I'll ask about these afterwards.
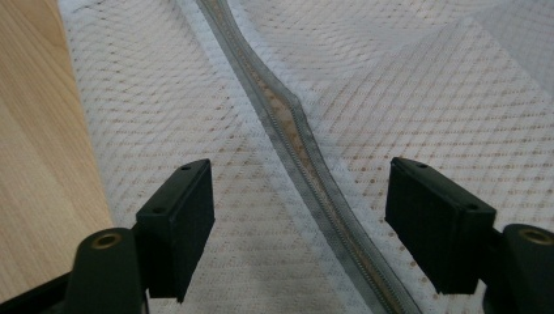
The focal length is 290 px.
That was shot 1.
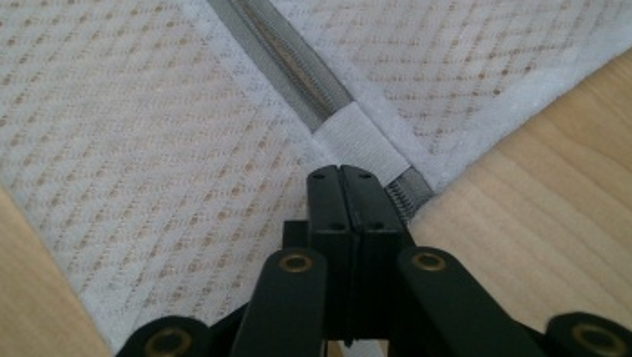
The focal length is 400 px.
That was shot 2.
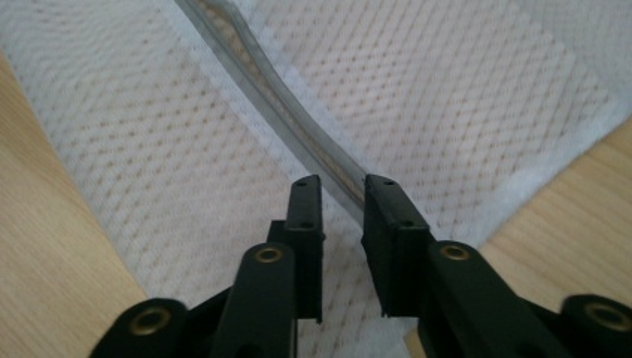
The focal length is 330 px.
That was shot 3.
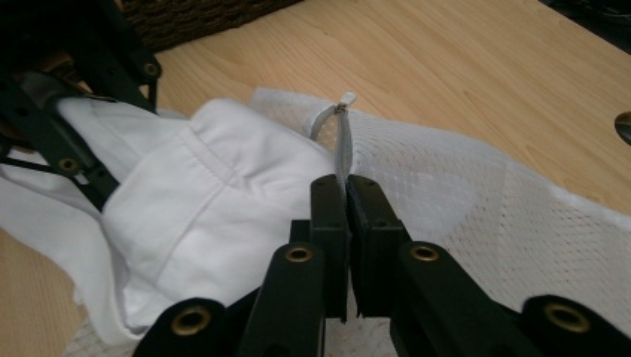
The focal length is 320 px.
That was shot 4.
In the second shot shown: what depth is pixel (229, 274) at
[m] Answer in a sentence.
Pixel (229, 274) appears at a camera distance of 0.111 meters.
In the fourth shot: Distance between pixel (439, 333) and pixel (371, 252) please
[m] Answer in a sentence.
The segment joining pixel (439, 333) and pixel (371, 252) has a length of 0.027 meters.
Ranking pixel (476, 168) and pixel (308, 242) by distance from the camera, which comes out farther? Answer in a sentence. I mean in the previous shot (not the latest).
In terms of distance to the camera, between pixel (476, 168) and pixel (308, 242) the larger belongs to pixel (476, 168).
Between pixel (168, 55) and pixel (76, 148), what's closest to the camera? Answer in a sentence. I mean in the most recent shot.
Of the two, pixel (168, 55) and pixel (76, 148), the one nearest the camera is pixel (76, 148).
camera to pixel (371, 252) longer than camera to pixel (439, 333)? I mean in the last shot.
Yes.
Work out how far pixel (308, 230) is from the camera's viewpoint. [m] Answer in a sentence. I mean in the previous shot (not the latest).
Pixel (308, 230) sits 0.075 meters from the camera.
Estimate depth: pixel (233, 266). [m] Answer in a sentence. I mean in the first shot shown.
The range from the camera to pixel (233, 266) is 0.121 meters.
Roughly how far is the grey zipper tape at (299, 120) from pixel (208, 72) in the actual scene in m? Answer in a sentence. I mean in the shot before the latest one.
The estimated distance from pixel (208, 72) to the grey zipper tape at (299, 120) is 0.048 meters.
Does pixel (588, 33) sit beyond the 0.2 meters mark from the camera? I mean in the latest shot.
Yes.
